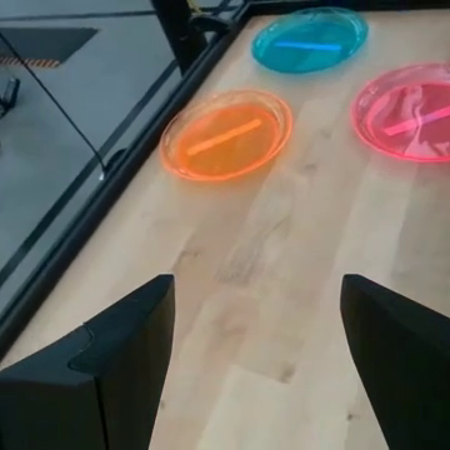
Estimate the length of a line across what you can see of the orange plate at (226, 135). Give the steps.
Real size ≈ 16.0 cm
Opposite edges: (162, 157), (290, 114)
Size in pixels = √((290 − 162)² + (157 − 114)²) = 135 px
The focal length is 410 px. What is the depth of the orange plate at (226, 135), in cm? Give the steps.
Depth = focal length × real size / size in pixels = 410 × 16.0 / 135 = 48.6 cm
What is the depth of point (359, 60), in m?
0.52
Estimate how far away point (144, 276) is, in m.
0.40
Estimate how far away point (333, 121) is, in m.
0.46
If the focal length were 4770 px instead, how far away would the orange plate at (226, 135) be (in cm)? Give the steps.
Depth = focal length × real size / size in pixels = 4770 × 16.0 / 135 = 565.3 cm
